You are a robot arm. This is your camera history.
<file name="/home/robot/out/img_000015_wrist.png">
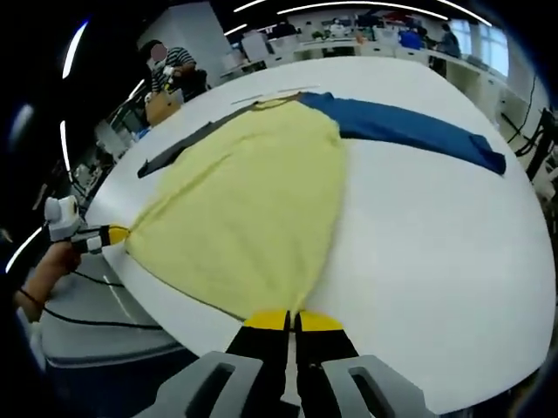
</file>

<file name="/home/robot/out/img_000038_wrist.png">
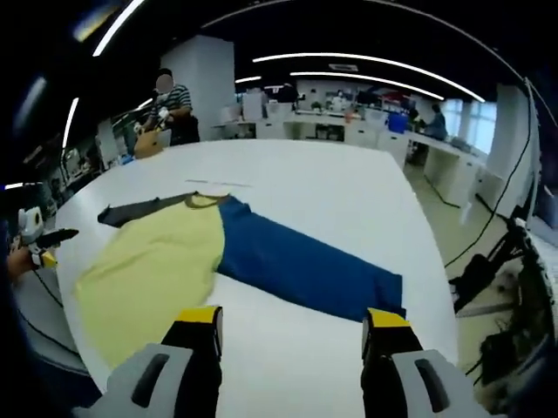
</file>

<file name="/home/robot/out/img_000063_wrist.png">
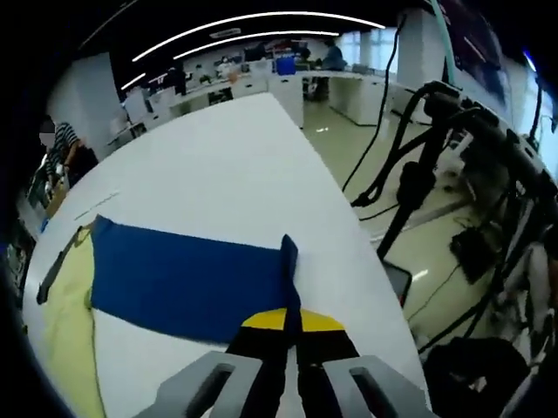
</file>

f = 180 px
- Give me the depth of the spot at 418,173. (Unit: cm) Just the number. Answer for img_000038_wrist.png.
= 257.8
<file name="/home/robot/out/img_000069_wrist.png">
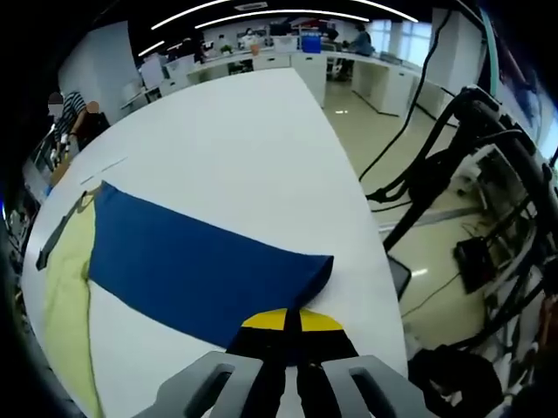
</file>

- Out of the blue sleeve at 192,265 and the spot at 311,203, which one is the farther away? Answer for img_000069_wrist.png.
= spot at 311,203
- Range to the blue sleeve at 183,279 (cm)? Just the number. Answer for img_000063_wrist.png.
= 14.0
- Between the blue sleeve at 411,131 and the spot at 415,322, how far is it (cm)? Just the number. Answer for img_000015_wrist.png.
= 22.3
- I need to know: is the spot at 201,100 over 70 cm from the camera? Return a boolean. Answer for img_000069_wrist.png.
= false
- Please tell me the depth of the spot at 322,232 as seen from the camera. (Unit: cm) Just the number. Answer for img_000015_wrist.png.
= 15.1
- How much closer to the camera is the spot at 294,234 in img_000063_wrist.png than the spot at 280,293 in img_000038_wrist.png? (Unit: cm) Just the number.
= 3.6
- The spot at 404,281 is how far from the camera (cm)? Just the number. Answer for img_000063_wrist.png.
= 71.3
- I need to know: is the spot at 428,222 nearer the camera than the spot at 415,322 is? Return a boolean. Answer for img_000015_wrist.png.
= false
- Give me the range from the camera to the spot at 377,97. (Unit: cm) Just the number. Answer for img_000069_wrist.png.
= 181.3
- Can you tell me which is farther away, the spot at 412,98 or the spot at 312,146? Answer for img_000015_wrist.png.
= spot at 412,98
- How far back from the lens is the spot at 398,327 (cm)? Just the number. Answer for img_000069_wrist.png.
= 11.6
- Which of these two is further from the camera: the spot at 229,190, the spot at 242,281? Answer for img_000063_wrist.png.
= spot at 229,190
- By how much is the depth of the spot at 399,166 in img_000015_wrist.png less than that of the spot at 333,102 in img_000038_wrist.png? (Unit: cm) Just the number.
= 407.0
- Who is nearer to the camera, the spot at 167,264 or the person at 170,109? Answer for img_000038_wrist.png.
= spot at 167,264
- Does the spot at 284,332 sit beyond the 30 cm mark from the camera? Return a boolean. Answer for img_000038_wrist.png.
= false
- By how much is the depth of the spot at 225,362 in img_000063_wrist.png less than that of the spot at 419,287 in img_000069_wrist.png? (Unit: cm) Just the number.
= 76.3
